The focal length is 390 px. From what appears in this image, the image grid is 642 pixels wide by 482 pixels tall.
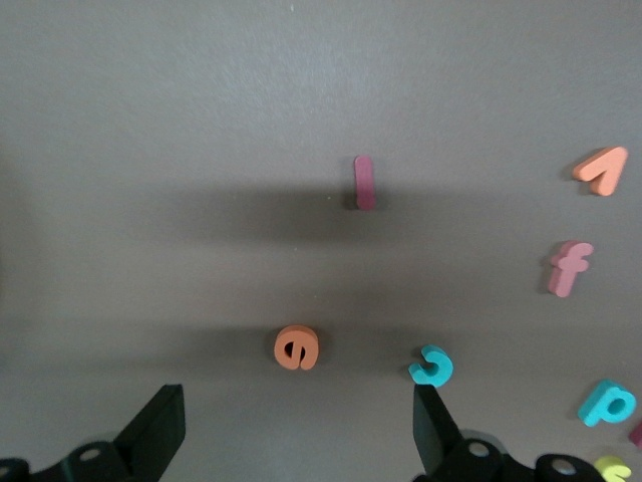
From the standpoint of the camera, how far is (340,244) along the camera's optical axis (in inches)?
8.55

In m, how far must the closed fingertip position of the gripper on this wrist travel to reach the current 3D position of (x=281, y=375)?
0.076

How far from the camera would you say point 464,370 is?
24.0 cm

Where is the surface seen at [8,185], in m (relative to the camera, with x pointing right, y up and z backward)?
(-0.166, 0.032, -0.203)

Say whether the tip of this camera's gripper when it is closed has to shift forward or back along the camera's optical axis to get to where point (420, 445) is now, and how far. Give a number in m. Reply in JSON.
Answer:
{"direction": "back", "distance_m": 0.027}

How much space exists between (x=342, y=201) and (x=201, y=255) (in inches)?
3.29

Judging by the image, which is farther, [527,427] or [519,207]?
[527,427]

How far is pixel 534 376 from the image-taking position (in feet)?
0.798

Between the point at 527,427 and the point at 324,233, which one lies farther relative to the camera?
the point at 527,427

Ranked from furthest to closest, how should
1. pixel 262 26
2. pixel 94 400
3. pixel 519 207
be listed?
pixel 94 400 → pixel 519 207 → pixel 262 26

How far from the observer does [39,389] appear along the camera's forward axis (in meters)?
0.232

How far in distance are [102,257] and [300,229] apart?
11.1 cm

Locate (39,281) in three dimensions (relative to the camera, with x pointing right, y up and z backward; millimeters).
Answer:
(-160, -20, -216)

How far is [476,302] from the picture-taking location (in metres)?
0.229

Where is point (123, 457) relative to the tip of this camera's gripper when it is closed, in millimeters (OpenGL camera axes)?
(-47, 2, 55)

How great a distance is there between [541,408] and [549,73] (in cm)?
20.2

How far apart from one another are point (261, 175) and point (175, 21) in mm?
83

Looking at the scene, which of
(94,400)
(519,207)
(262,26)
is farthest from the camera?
(94,400)

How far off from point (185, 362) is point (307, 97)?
16.6 cm

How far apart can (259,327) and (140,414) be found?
0.344ft

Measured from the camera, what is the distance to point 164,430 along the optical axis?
13.1 cm

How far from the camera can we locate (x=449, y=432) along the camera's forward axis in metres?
0.115

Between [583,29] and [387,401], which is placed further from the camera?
[387,401]

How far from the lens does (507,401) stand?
247 millimetres

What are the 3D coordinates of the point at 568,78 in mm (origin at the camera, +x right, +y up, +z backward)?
(126, 86, -199)

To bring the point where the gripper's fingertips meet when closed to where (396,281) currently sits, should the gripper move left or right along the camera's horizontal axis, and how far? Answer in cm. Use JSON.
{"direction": "right", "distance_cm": 5.2}

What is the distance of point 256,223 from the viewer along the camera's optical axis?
212mm
